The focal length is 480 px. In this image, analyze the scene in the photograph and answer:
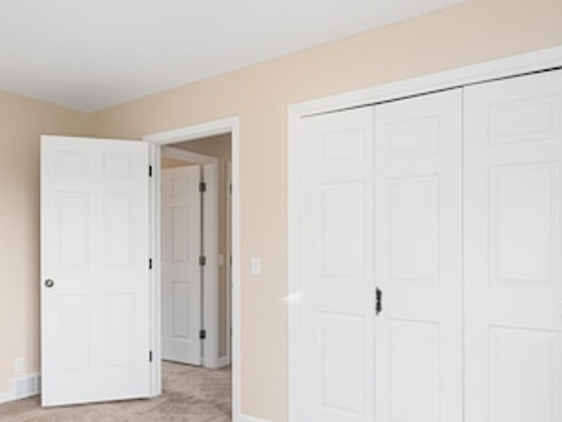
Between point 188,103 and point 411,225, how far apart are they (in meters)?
1.89

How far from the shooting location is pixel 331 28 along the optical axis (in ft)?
9.77

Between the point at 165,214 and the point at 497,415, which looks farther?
the point at 165,214

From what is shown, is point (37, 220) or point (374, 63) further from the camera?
point (37, 220)

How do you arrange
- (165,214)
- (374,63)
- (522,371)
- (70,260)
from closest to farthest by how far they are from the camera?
(522,371) → (374,63) → (70,260) → (165,214)

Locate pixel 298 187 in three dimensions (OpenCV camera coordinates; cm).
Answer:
(8, -14, 318)

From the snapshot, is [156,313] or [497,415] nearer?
[497,415]

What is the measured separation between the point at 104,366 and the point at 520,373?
280 cm

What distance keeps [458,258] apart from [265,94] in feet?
5.24

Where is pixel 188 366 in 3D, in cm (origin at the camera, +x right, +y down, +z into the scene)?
(-100, 164, 486)

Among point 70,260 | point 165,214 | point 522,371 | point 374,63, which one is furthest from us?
point 165,214

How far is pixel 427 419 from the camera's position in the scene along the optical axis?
2716 millimetres

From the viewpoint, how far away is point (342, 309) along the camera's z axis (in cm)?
301

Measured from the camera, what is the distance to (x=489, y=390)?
8.48 feet

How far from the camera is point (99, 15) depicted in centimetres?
260

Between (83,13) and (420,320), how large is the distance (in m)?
2.50

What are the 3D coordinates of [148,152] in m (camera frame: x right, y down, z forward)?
(-1.12, -0.48, 3.89)

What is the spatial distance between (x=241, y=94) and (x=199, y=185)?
178 centimetres

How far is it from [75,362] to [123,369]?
385 millimetres

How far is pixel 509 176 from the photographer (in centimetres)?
262

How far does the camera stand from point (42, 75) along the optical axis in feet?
11.1

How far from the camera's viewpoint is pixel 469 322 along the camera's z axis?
2655 millimetres

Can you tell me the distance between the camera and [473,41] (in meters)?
2.76
